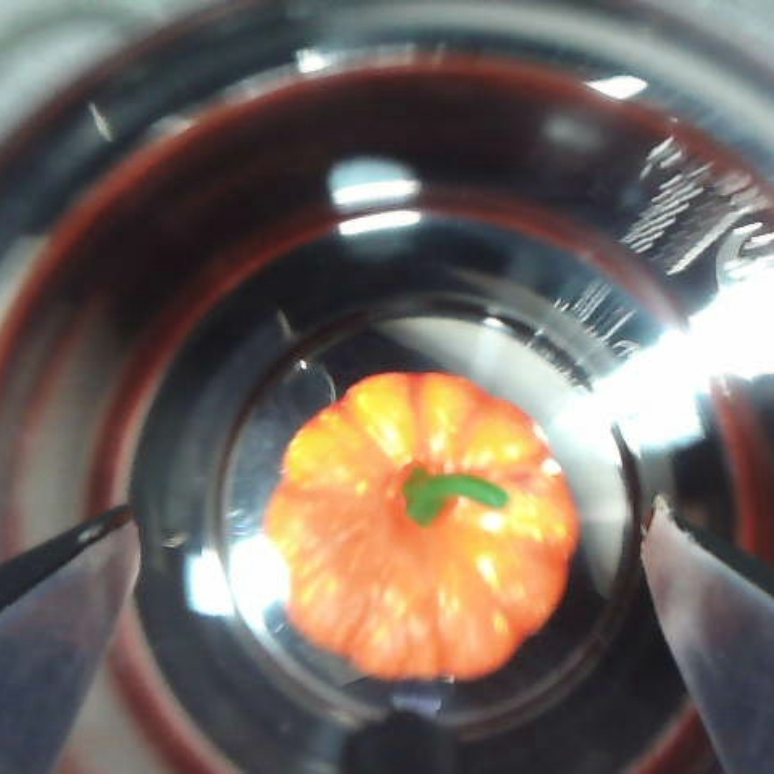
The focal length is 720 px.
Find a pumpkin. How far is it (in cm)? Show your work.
Position in the image: (421, 520)
Edge pixels: (265, 525), (578, 525)
Span in pixels = 578 − 265 = 313 px
Real span ≈ 7.2 cm
Depth = focal length × real span / span in pixels = 720 × 7.2 / 313 = 16.6 cm
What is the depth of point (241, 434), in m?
0.22
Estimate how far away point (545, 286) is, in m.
0.21
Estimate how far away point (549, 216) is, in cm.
20.4
